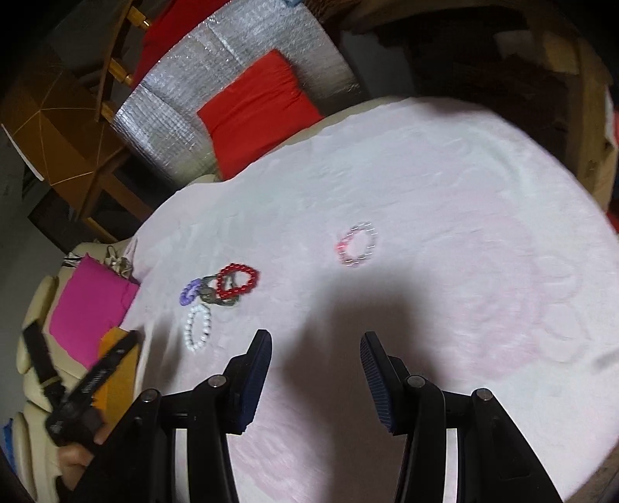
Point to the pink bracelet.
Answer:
[358, 245]

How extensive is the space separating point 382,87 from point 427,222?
87.0 cm

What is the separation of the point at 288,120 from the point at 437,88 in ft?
1.85

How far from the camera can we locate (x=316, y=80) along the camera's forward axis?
751mm

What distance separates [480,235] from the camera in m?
0.16

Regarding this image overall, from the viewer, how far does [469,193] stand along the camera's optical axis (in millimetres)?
189

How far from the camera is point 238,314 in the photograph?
0.842 ft

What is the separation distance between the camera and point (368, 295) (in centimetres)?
19.0

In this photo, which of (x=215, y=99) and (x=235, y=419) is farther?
(x=215, y=99)

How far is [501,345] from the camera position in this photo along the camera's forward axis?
10.9 cm

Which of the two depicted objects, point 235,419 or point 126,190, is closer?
point 235,419

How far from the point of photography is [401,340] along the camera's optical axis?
0.498 ft

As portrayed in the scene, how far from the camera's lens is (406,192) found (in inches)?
9.22

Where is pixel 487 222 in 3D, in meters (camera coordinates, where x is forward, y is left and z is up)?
(0.163, -0.152, 0.029)

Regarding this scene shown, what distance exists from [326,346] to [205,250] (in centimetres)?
32.7

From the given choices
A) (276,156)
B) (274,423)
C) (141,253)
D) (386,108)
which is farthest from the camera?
(141,253)

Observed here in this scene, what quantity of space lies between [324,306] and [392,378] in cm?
13.4

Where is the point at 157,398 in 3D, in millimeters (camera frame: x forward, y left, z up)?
(57, 53, -49)
